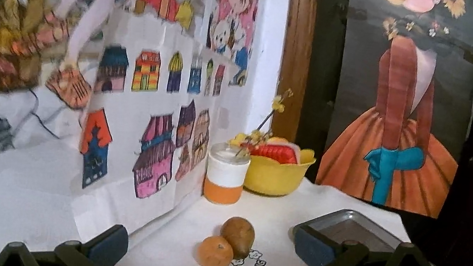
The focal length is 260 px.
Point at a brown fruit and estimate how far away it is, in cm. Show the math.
Location: (238, 237)
Edge pixels: (229, 218), (249, 252)
Size in the image = √((249 − 229)² + (252 − 218)²) = 39 px
Physical size ≈ 5.8 cm
Depth = focal length × physical size / size in the image = 260 × 5.8 / 39 = 38.7 cm
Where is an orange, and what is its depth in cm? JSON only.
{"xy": [215, 252], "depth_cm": 32.7}
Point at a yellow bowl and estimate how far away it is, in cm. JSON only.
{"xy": [273, 173], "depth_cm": 54.1}
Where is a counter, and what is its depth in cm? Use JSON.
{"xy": [173, 230], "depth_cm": 40.9}
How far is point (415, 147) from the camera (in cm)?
74.9
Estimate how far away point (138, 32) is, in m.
0.24
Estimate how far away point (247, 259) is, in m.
0.37
